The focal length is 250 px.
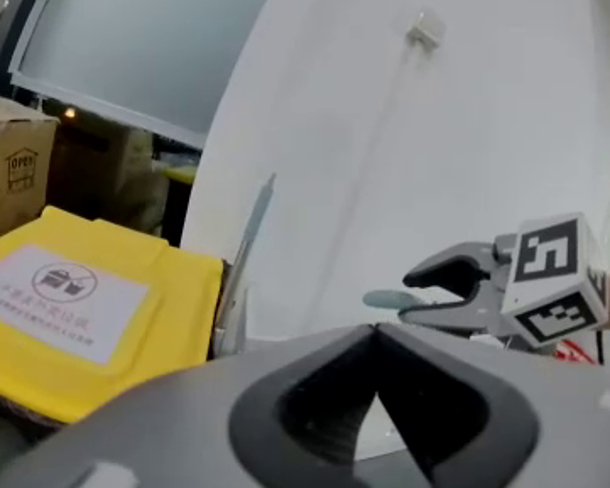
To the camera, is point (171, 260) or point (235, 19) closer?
point (171, 260)

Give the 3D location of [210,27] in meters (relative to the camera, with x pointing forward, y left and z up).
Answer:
(0.629, 0.334, 0.652)

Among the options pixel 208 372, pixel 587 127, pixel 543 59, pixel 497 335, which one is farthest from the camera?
pixel 587 127

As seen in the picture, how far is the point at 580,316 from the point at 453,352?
5.83 inches

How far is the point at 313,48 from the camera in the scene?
437mm

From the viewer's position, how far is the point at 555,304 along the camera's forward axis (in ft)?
0.396

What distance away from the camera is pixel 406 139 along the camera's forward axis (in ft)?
1.810

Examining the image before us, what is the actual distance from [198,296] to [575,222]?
1.553 feet

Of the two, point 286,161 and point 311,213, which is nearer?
point 286,161

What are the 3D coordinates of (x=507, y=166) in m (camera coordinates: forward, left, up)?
(0.643, -0.665, 0.245)

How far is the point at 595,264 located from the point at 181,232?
1407 mm

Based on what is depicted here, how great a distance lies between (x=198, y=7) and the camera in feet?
1.953

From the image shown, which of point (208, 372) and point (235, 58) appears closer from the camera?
point (208, 372)

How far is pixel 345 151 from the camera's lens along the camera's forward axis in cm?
53.6

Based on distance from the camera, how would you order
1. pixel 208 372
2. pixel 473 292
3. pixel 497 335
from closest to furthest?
1. pixel 208 372
2. pixel 497 335
3. pixel 473 292

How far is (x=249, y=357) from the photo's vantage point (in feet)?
0.289

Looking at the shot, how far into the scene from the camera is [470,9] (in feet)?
1.406

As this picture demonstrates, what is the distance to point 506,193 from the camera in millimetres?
680

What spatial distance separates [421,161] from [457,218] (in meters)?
0.229

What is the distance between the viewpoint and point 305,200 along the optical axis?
1.838 ft

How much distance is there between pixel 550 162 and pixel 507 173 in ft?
1.027

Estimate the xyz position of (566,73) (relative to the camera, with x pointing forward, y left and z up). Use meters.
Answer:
(0.550, -1.066, 0.694)

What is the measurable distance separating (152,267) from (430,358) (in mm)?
437
